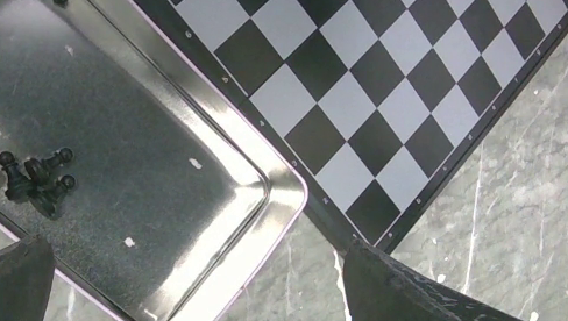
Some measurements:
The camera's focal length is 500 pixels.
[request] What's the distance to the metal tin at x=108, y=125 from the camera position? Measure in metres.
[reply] 0.266 m
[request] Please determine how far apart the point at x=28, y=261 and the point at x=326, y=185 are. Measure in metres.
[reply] 0.217 m
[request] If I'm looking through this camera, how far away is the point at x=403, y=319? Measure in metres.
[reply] 0.103 m
